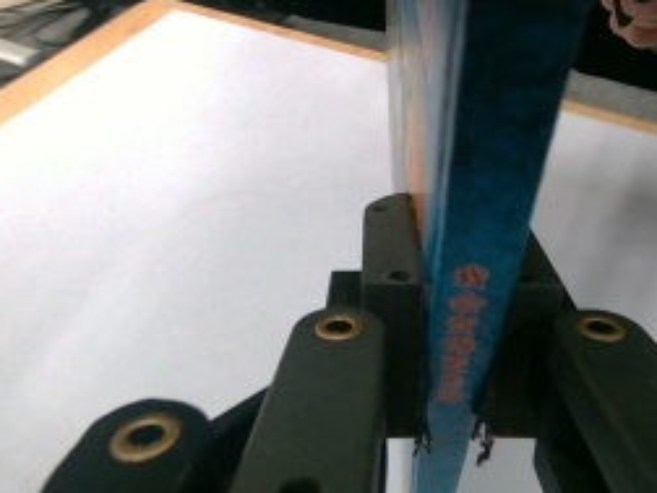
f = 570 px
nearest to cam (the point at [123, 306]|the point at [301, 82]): The point at [123, 306].
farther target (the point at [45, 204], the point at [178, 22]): The point at [178, 22].
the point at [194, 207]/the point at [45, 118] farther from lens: The point at [45, 118].
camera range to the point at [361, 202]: 34.3 centimetres.
